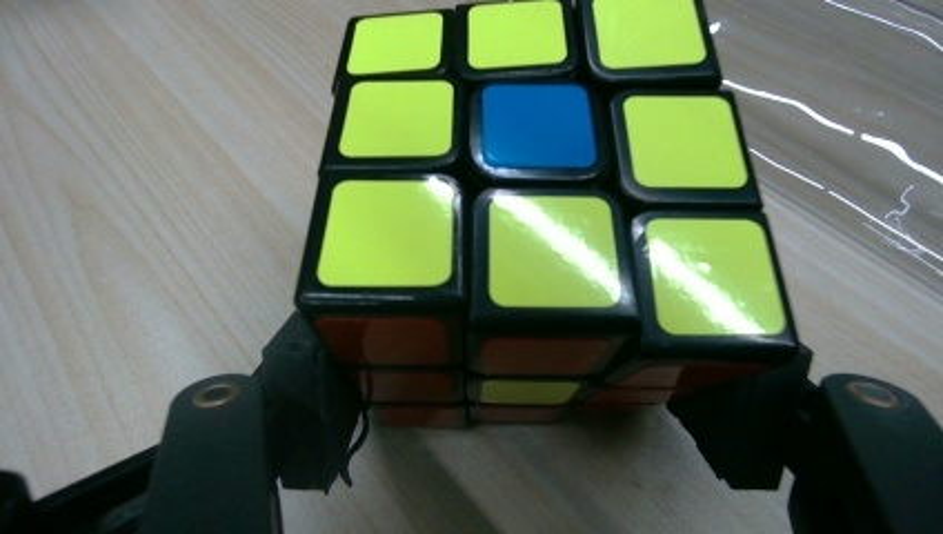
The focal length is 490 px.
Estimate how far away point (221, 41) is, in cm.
16.5
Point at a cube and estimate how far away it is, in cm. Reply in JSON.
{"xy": [646, 38], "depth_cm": 7.0}
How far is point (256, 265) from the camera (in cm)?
12.3
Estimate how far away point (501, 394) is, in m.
0.076
